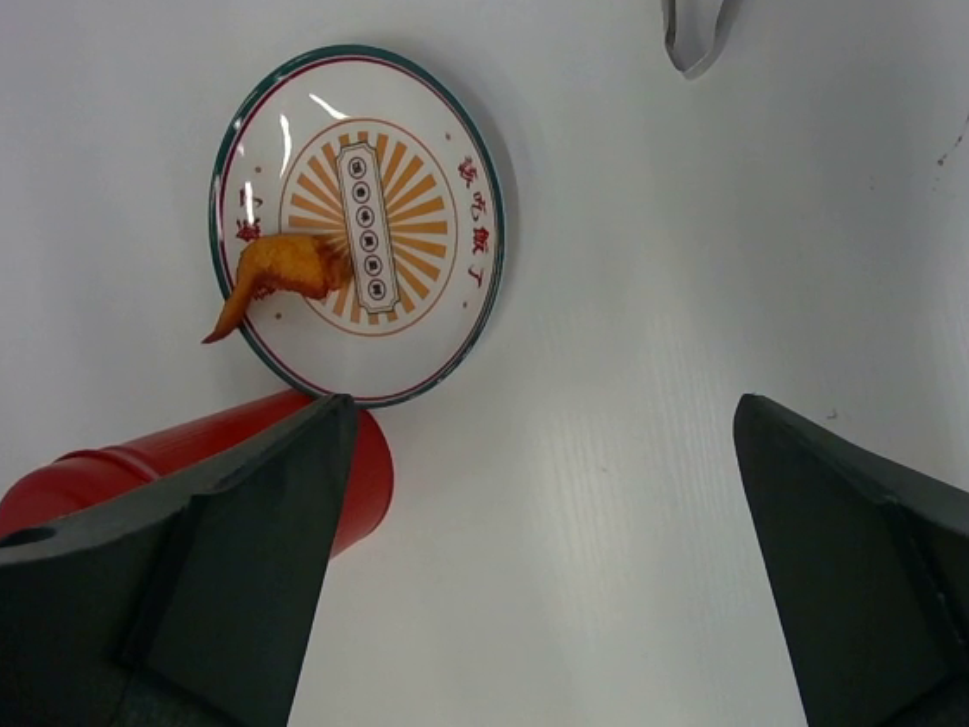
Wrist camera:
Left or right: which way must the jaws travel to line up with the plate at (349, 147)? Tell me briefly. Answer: It's left for the plate.
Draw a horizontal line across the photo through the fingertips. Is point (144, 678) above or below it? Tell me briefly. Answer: In the photo, point (144, 678) is below the fingertips.
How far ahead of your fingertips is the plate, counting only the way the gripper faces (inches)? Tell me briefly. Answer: Looks like 9.6 in.
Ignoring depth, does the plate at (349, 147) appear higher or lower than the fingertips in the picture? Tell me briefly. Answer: The plate at (349, 147) is higher in the picture.
